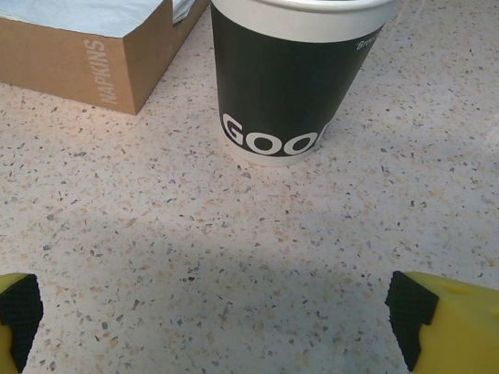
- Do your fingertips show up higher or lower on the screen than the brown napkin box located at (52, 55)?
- Lower
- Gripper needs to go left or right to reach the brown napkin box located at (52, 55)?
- Left
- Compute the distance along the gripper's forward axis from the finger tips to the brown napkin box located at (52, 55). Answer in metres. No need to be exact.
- 0.16 m
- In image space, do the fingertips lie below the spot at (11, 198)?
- Yes
